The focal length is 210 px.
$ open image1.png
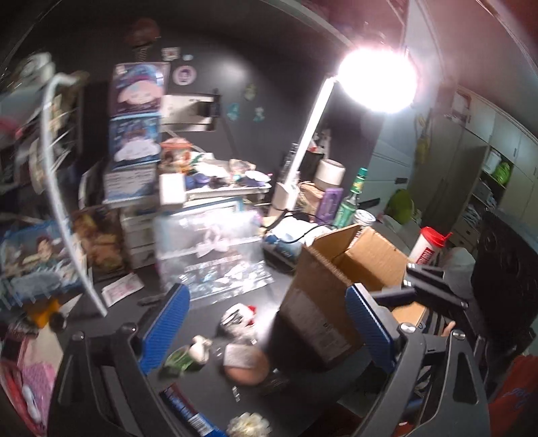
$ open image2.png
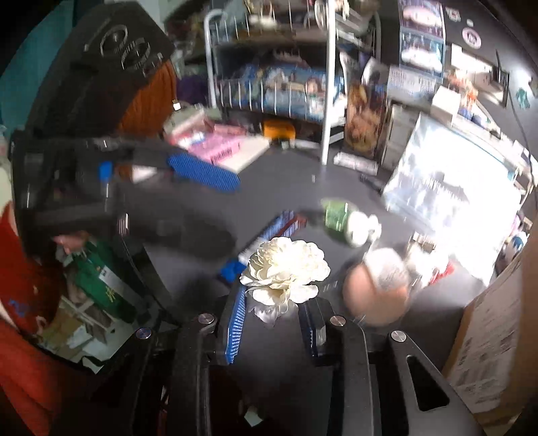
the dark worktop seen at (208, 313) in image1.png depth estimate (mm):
338
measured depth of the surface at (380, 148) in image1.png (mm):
906
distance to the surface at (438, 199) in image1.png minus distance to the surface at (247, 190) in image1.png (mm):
1544
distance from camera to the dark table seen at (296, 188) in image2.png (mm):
305
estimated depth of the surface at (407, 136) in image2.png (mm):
285
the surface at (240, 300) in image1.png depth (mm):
378
